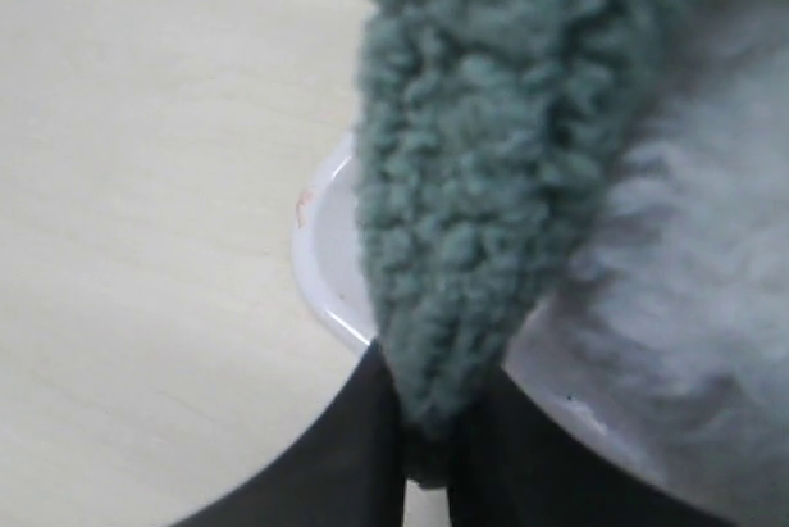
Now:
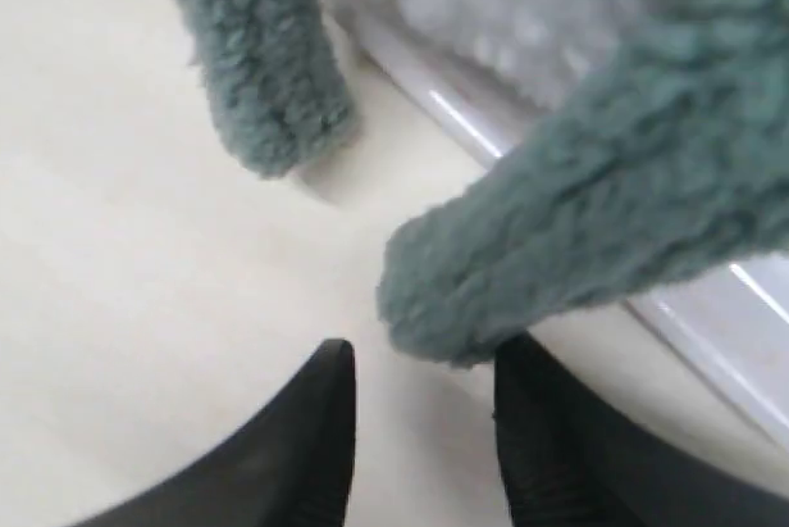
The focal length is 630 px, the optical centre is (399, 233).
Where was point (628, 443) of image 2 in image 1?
on the gripper
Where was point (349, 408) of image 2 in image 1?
on the gripper
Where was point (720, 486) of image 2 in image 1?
on the gripper
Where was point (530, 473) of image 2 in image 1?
on the gripper
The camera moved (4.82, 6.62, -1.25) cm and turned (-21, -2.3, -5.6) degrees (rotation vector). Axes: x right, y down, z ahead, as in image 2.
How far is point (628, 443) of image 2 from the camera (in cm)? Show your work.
In image 1: it moves with the camera, so can't triangulate
Depth by eye ~ 7.6 cm
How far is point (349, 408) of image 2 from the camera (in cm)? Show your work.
In image 1: it moves with the camera, so can't triangulate
Depth by eye ~ 11.0 cm
